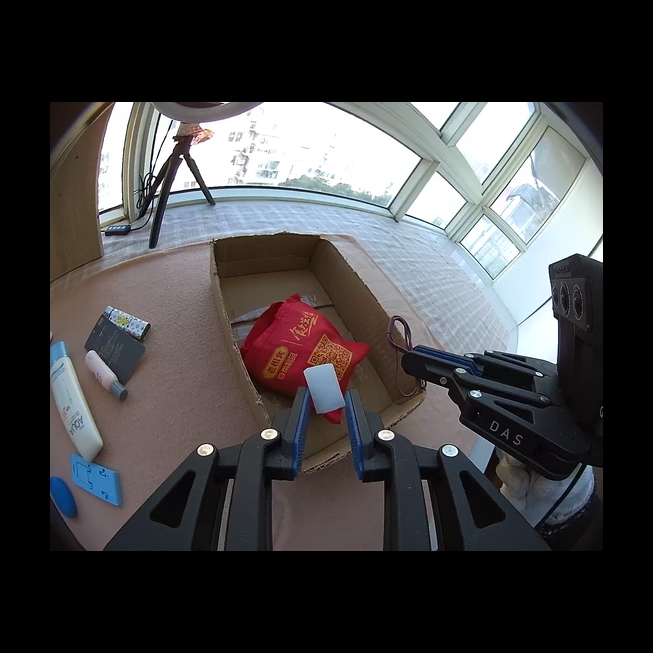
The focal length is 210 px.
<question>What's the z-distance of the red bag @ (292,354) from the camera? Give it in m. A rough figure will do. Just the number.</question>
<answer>0.19</answer>
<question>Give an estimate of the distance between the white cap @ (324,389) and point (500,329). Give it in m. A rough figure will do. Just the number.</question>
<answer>0.92</answer>
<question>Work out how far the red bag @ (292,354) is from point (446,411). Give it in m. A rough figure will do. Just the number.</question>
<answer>0.27</answer>
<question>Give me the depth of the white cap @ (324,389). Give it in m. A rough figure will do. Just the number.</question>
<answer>0.12</answer>
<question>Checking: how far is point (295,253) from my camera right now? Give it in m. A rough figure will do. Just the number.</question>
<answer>0.30</answer>
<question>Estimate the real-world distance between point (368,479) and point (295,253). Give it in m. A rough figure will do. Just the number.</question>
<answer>0.30</answer>
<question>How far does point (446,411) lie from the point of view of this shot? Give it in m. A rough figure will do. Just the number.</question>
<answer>0.29</answer>
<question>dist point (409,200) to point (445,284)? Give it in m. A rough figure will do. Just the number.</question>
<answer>0.40</answer>
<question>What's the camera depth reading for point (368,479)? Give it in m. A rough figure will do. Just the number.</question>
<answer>0.06</answer>
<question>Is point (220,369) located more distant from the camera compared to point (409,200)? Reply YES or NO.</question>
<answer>NO</answer>
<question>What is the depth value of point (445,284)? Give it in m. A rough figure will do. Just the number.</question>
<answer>0.59</answer>
